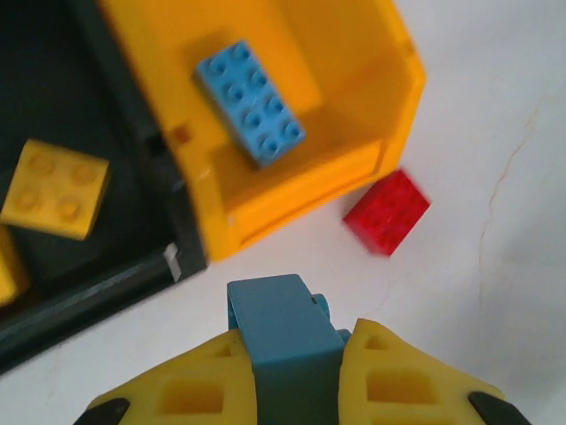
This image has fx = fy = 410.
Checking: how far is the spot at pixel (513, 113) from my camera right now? 31.4 cm
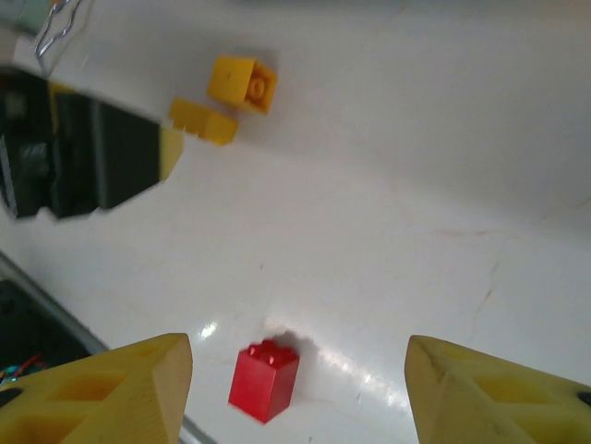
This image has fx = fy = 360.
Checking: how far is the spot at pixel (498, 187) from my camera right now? 20.4 cm
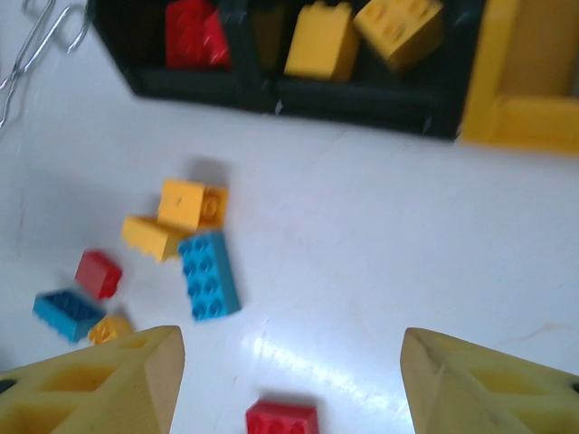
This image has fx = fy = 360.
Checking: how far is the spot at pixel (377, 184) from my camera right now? 23.0 cm
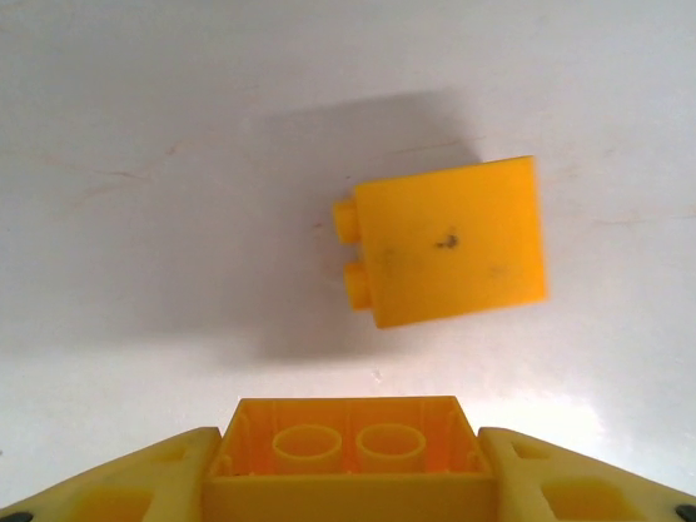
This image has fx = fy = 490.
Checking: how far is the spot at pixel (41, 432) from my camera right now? 13.7 cm
